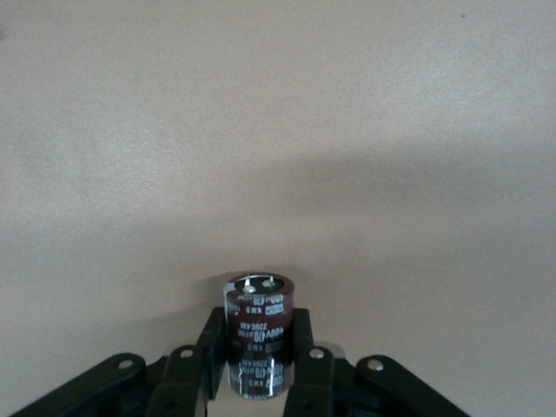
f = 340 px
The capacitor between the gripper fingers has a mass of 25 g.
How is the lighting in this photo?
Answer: The lighting is rather dim and uneven, with soft shadows across the pale surface.
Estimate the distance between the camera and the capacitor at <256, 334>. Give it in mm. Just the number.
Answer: 127
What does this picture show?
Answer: It shows a black gripper with a dark brown cylindrical capacitor between its fingers, against a plain pale surface.
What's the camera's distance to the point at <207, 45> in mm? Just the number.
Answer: 158
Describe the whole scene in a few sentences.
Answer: A cylindrical capacitor with a dark reddish-brown sleeve and white printing sits between two black gripper fingers at the bottom of the view. Its two metal terminals are visible on the top end. The rest of the picture is a plain, pale greyish-beige surface with soft shadows.
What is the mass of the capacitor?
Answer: 25 g
